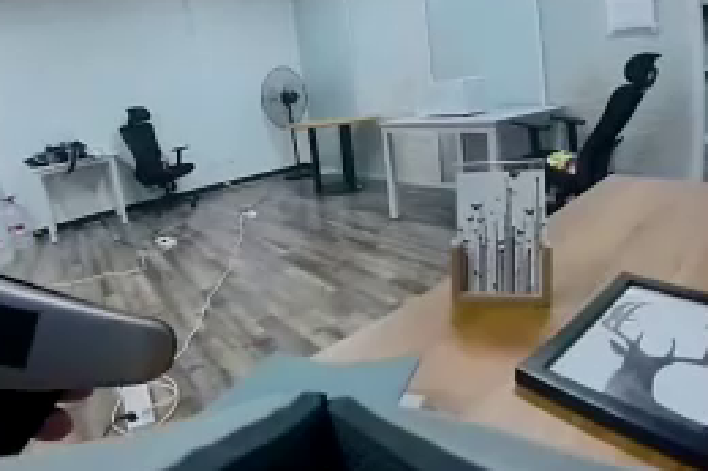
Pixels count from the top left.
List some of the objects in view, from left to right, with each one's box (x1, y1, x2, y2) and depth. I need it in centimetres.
black office chair: [120, 106, 193, 196], 440.9 cm
standing fan: [261, 65, 308, 180], 530.7 cm
white desk: [379, 103, 561, 218], 237.3 cm
black office chair: [545, 52, 659, 210], 206.6 cm

